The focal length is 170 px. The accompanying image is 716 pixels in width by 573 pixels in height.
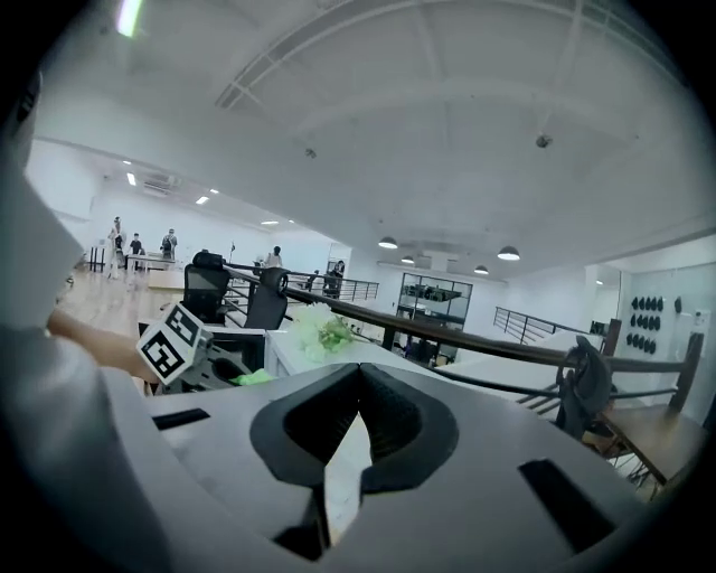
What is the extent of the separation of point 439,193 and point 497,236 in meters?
2.228

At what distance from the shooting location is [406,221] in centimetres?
467.5

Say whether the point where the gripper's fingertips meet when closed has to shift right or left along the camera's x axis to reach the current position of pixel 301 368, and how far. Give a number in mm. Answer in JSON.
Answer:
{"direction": "left", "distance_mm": 107}

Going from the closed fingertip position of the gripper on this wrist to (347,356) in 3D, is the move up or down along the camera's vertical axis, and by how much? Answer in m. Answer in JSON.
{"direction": "down", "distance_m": 0.131}

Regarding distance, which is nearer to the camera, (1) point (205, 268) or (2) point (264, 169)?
(1) point (205, 268)

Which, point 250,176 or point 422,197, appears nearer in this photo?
point 250,176

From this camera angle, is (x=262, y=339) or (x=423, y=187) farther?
(x=423, y=187)

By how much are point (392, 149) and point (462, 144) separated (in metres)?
1.209

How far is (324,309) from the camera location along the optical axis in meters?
0.364

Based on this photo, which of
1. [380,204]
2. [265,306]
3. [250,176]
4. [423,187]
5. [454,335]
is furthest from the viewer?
[380,204]

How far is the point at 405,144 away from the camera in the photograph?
2.391m

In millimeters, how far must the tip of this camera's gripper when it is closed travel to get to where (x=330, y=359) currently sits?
286

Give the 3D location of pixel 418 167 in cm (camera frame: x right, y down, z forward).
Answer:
(115.9, -222.2, 280.9)

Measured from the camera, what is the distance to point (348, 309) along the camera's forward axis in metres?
1.004

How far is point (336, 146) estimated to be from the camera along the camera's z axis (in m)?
2.636

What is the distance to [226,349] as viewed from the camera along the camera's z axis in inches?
14.38

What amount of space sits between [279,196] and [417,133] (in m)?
2.756

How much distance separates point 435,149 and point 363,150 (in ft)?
4.273

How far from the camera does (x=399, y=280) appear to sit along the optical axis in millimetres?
6929

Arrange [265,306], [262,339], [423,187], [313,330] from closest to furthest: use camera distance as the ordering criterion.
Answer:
1. [313,330]
2. [262,339]
3. [265,306]
4. [423,187]

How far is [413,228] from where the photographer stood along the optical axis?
5033mm

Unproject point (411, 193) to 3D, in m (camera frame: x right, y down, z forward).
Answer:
(1.202, -2.056, 3.554)

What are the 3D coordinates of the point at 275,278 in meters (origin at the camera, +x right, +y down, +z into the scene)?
(-0.525, -0.025, 1.003)

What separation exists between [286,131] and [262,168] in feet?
2.563

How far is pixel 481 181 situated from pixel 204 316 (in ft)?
15.756

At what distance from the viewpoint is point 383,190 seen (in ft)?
12.028

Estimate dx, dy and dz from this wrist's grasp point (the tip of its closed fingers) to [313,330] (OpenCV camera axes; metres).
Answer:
(-0.088, 0.049, 0.233)
